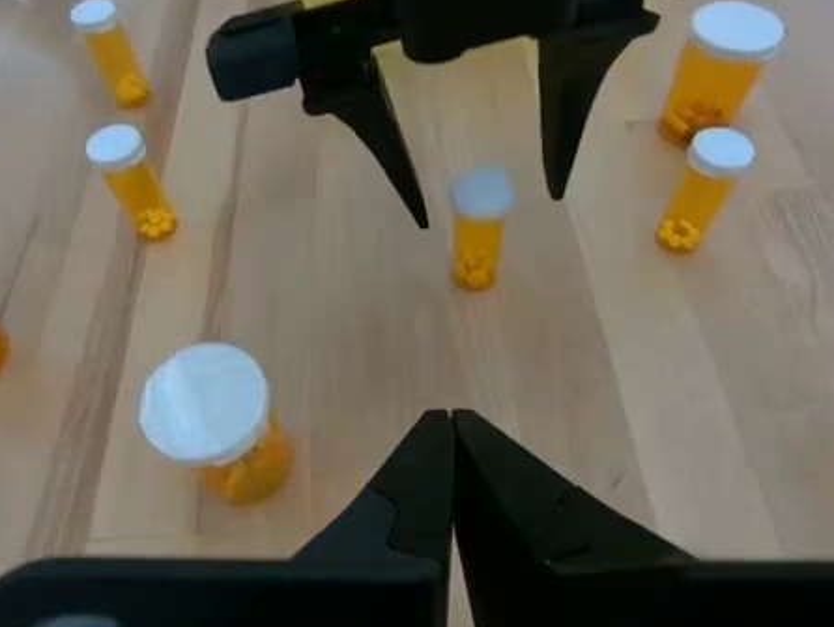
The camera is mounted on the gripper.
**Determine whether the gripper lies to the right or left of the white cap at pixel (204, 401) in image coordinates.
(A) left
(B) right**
(B)

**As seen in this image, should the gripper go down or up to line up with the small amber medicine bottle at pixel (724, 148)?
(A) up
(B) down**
(A)

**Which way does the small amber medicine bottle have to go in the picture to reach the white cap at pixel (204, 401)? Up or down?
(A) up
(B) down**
(B)

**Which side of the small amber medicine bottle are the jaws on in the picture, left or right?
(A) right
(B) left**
(B)

